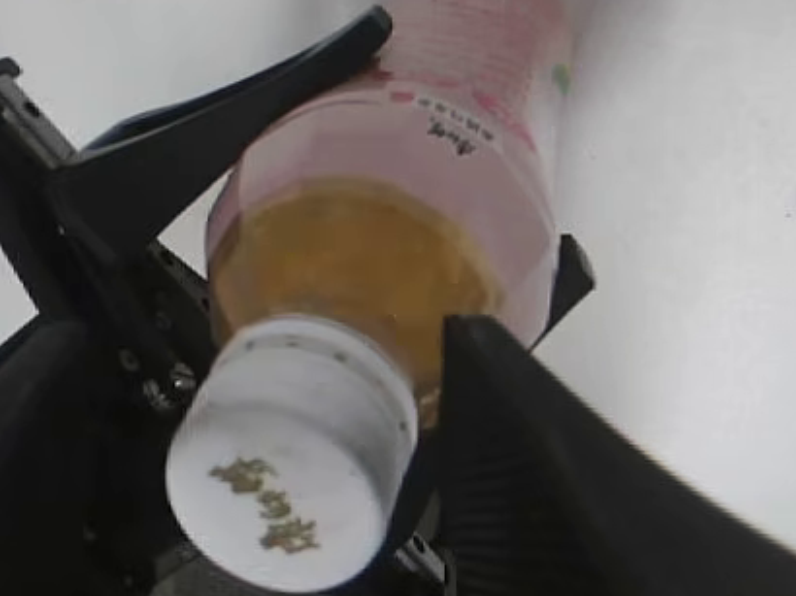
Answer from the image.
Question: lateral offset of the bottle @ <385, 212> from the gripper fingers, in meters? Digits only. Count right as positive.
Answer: +0.020

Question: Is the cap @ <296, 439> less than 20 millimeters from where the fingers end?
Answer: yes

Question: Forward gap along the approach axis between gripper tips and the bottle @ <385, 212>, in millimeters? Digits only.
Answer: 36

